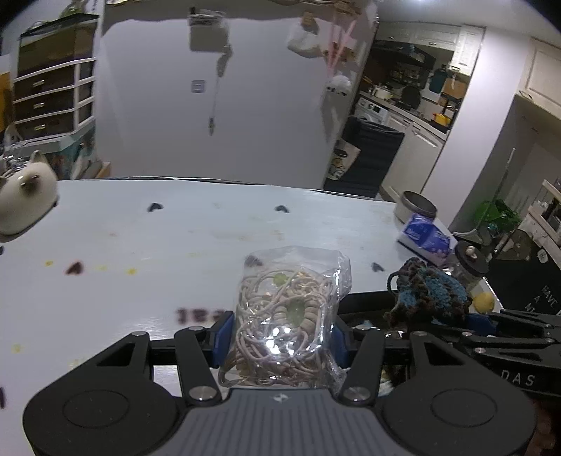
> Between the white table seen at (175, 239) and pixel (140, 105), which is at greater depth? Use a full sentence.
Measured from the camera, the farther of the white table seen at (175, 239) and pixel (140, 105) is pixel (140, 105).
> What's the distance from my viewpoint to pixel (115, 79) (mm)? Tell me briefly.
Pixel (115, 79) has a depth from the camera of 748 mm.
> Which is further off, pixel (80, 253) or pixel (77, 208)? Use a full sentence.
Of pixel (80, 253) and pixel (77, 208), the one sitting further away is pixel (77, 208).
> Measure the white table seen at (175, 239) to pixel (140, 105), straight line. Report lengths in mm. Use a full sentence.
The estimated distance from pixel (140, 105) to the white table seen at (175, 239) is 876 mm.
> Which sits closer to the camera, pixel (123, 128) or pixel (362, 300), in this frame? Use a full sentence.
Of pixel (123, 128) and pixel (362, 300), the shallower in depth is pixel (362, 300).
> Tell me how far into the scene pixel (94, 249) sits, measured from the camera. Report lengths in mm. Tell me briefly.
The depth at pixel (94, 249) is 352 mm.
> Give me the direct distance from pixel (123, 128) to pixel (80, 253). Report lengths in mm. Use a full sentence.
The actual distance between pixel (123, 128) and pixel (80, 253) is close to 890 mm.
